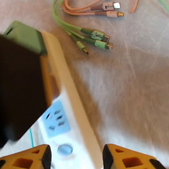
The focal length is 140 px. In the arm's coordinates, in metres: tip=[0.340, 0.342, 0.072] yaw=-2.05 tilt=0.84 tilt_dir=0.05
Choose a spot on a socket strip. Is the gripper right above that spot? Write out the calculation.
Socket strip: at (65, 107)
Where the gripper would land: (105, 131)
Error right in the picture ≈ -0.031 m
Error up in the picture ≈ 0.028 m
Picture right, in the arm's axes = (cos(yaw), sin(yaw)) = (cos(-2.05), sin(-2.05)) = (-0.461, -0.887)
Picture up, in the arm's axes = (-sin(yaw), cos(yaw)) = (0.887, -0.461)
Move = error right * picture right + error up * picture up = -0.031 * (-0.461, -0.887) + 0.028 * (0.887, -0.461) = (0.039, 0.015) m
Target = tip + move = (0.340, 0.342) + (0.039, 0.015) = (0.379, 0.357) m
Distance to move = sqrt(0.039^2 + 0.015^2) = 0.042 m
Lined up (within 0.02 m)? 0.042 >= 0.02, so no
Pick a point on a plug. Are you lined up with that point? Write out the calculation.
Plug: at (24, 35)
Where the gripper would land: (105, 131)
Error right in the picture ≈ -0.063 m
Error up in the picture ≈ 0.100 m
Picture right, in the arm's axes = (cos(yaw), sin(yaw)) = (cos(-2.05), sin(-2.05)) = (-0.461, -0.887)
Picture up, in the arm's axes = (-sin(yaw), cos(yaw)) = (0.887, -0.461)
Move = error right * picture right + error up * picture up = -0.063 * (-0.461, -0.887) + 0.100 * (0.887, -0.461) = (0.118, 0.010) m
Target = tip + move = (0.340, 0.342) + (0.118, 0.010) = (0.458, 0.352) m
Distance to move = sqrt(0.118^2 + 0.010^2) = 0.118 m
Lined up (within 0.02 m)? 0.118 >= 0.02, so no
